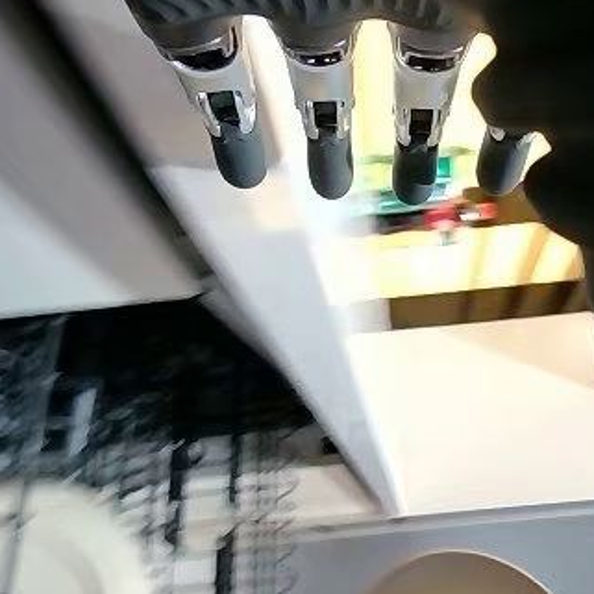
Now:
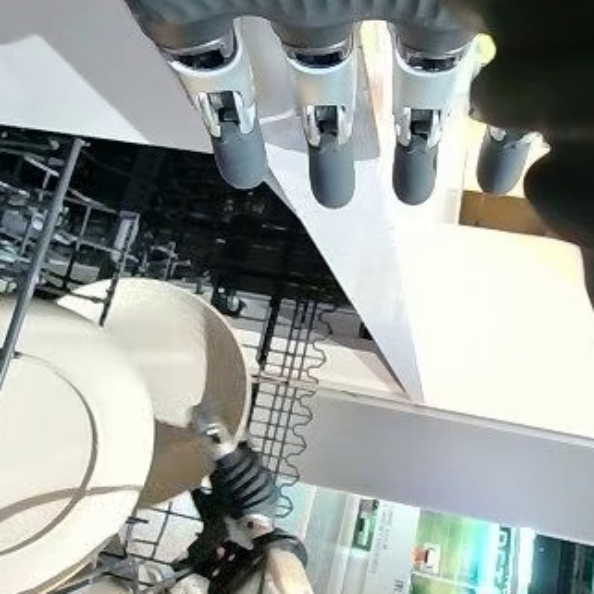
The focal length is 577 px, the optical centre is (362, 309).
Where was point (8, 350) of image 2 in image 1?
[11, 525]
